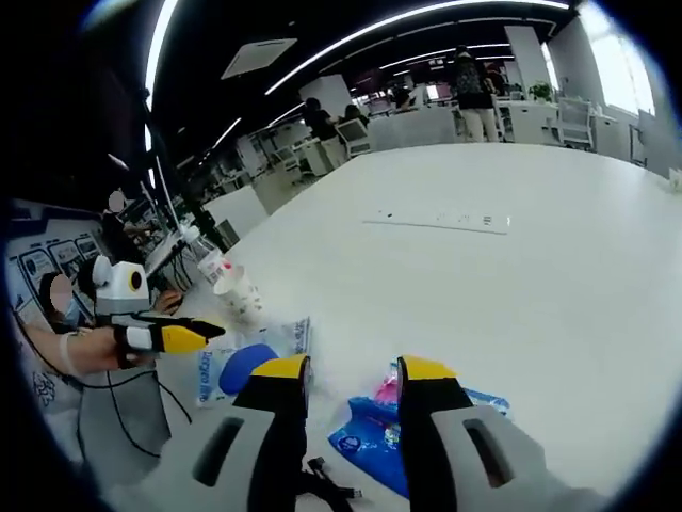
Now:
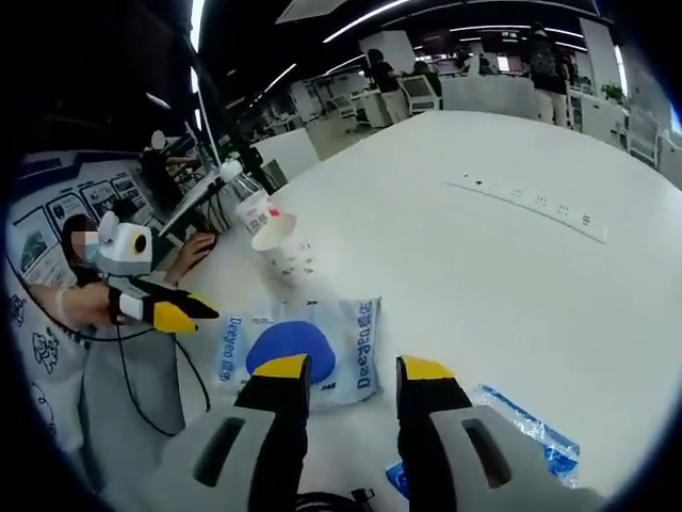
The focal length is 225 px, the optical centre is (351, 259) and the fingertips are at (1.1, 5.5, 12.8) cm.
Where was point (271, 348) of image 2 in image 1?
[238, 370]
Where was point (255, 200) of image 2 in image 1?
[212, 256]
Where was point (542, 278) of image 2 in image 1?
[444, 278]
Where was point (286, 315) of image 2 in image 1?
[246, 341]
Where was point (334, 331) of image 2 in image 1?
[280, 347]
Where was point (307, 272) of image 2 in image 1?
[257, 309]
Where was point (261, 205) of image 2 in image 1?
[217, 260]
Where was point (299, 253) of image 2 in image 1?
[250, 294]
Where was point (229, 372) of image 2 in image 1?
[207, 394]
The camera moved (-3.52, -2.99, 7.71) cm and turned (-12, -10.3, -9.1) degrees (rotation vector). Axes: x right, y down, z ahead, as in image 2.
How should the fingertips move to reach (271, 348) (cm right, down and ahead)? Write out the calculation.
Same point in image 1: (238, 370)
Lens distortion: too large to triangulate
Depth by eye ≈ 22.4 cm
Right of the camera ≈ -8.9 cm
Down from the camera ≈ 9.8 cm
Offset = (right, down, depth) − fingertips = (-8.9, 9.8, 22.4) − (1.1, 5.5, 12.8) = (-10.0, 4.3, 9.6) cm
Between the fingers? no
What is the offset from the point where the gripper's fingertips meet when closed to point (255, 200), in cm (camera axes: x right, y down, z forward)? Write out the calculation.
Same point in image 1: (212, 256)
Lens distortion: too large to triangulate
Depth by eye ≈ 27.7 cm
Right of the camera ≈ -13.0 cm
Down from the camera ≈ -8.1 cm
Offset = (right, down, depth) − fingertips = (-13.0, -8.1, 27.7) − (1.1, 5.5, 12.8) = (-14.1, -13.6, 14.9) cm
Between the fingers? no
